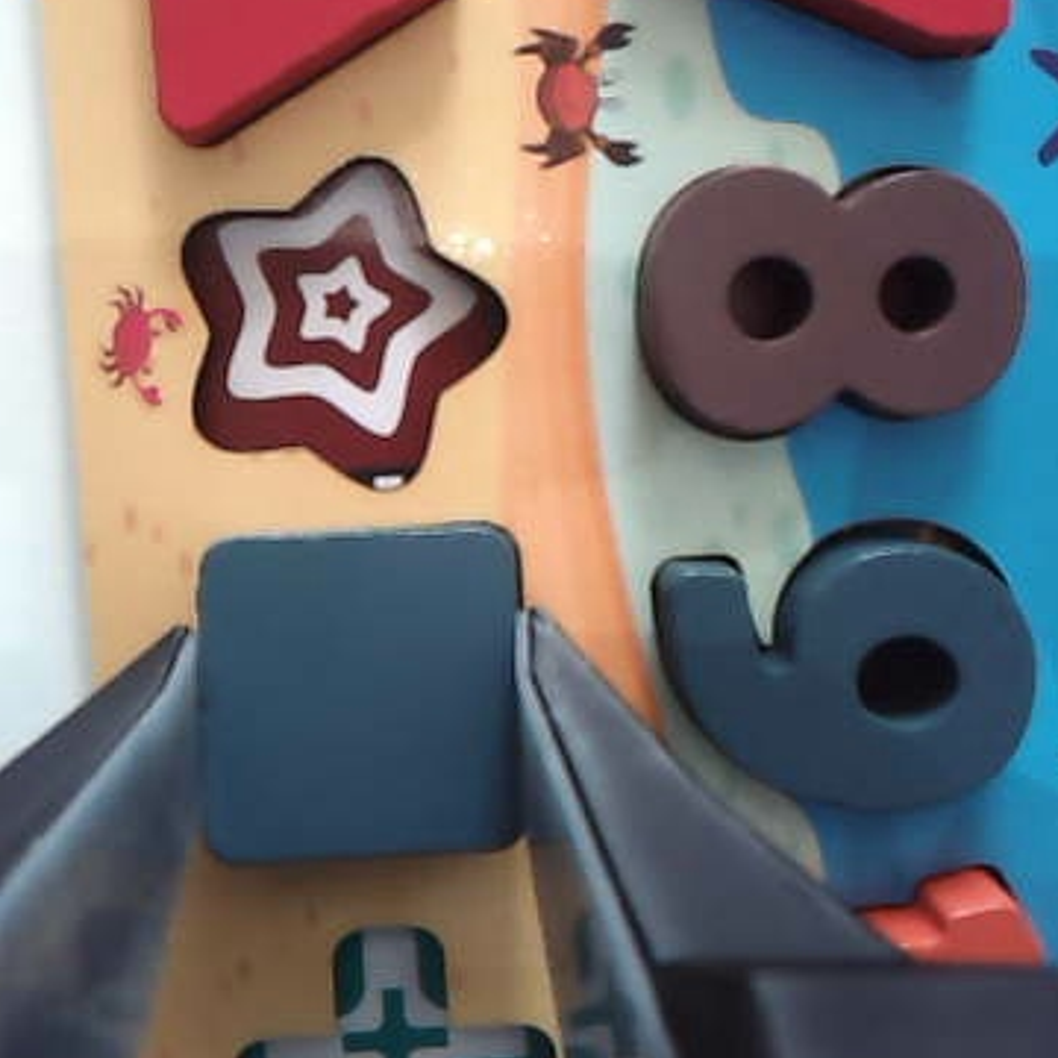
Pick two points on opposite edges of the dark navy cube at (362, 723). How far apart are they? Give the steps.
Real size: about 2.7 cm
Endpoints: (355, 532), (368, 855)
Size in pixels = sqrt((368 - 355)^2 + (855 - 532)^2) = 323 px
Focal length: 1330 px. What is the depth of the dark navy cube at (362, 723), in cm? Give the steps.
Depth = focal length * real size / size in pixels = 1330 * 2.7 / 323 = 11.1 cm
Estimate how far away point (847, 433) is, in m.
0.152
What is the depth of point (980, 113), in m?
0.153
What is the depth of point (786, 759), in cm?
14.4
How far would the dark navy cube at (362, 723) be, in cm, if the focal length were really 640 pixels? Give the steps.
Depth = focal length * real size / size in pixels = 640 * 2.7 / 323 = 5.3 cm
